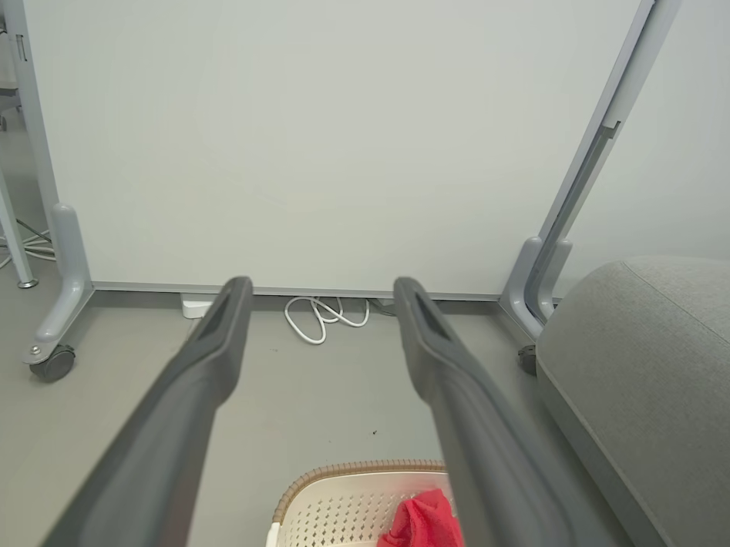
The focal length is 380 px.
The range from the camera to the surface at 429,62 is 61.0 centimetres.
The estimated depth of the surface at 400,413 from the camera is 68.4 centimetres.
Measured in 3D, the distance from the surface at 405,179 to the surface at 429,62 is 20.1 centimetres.
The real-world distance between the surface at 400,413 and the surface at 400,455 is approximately 8.2 centimetres.
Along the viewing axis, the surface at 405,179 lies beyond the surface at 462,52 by 10.6 centimetres.
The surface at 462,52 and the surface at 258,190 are 41.6 centimetres apart.
